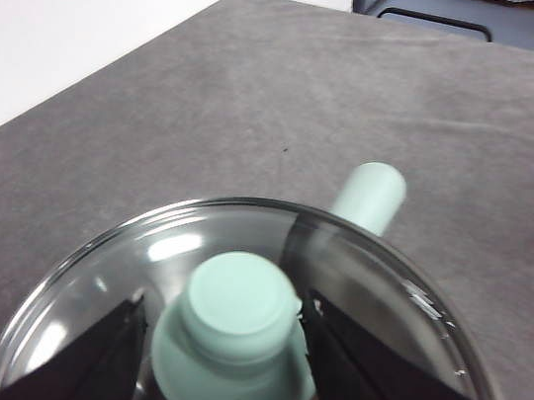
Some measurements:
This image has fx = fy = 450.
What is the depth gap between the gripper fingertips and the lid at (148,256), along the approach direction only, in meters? Roughly 0.069 m ahead of the tips.
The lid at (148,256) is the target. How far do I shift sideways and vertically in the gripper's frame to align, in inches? Move 1.3 in left and 0.8 in down.
